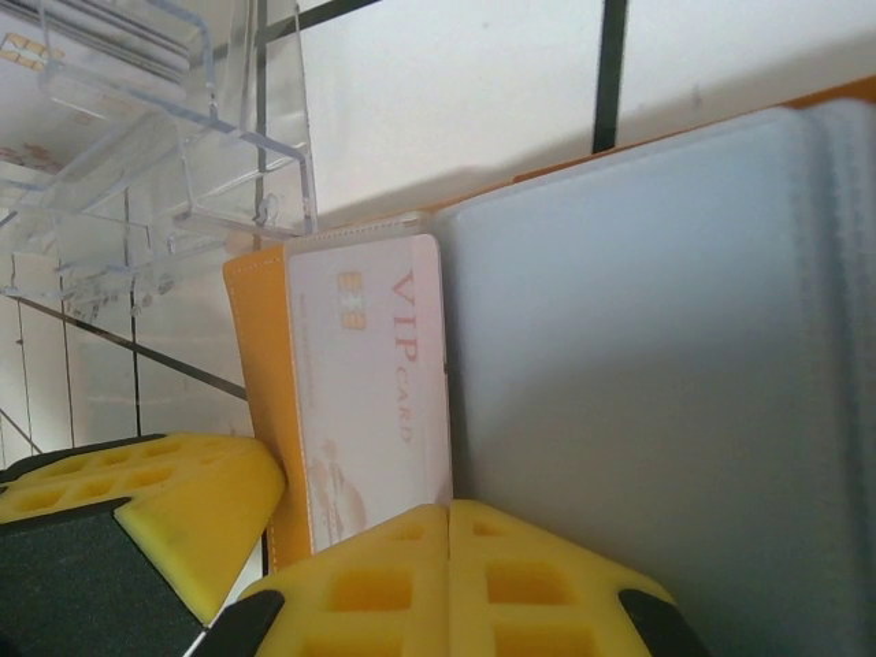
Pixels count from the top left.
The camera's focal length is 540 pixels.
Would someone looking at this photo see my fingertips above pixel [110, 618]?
yes
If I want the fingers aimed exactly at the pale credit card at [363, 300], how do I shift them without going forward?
left 0.6 in; up 1.3 in
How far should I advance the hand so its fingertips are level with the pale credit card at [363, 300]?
about 0.9 in
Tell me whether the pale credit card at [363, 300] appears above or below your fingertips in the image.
above
